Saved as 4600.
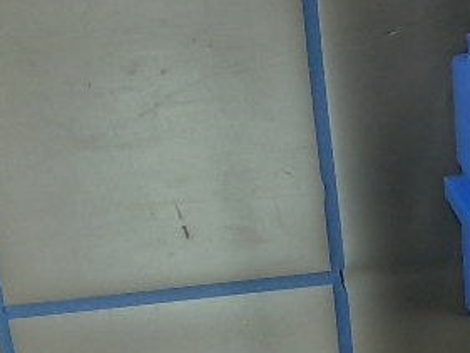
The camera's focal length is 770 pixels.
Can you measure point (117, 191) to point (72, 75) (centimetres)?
The distance is about 8.3 cm.
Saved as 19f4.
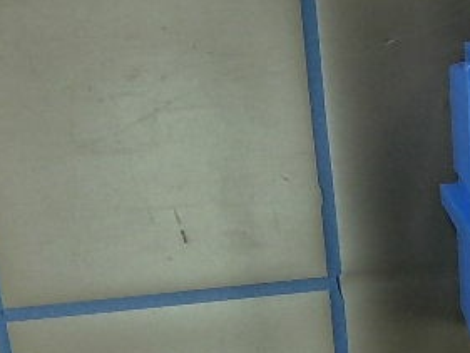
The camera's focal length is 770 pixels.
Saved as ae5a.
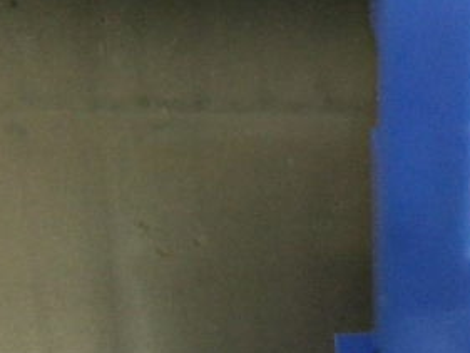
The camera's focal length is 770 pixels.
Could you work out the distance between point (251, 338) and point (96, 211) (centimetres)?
My estimate is 7.5 cm.
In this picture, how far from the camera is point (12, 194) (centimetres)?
Somewhere near 27.7 cm.
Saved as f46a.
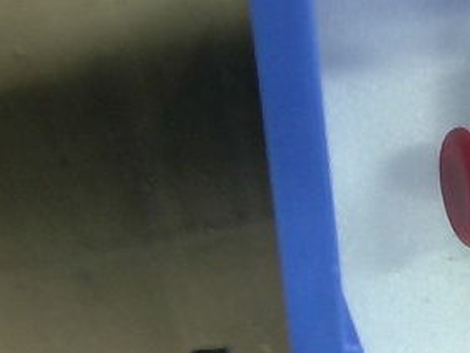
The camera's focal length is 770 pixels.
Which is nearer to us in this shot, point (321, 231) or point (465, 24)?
Point (321, 231).
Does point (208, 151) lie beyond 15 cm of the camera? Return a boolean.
True
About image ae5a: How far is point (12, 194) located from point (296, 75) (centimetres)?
Close to 10.5 cm.
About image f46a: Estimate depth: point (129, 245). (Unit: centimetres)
It's roughly 29.0 cm from the lens.
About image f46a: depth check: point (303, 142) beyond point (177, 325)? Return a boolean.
False
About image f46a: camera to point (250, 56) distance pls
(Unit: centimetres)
27.6 cm.
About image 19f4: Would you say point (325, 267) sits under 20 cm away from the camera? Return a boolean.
False
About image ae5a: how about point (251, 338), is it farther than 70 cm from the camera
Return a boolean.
False
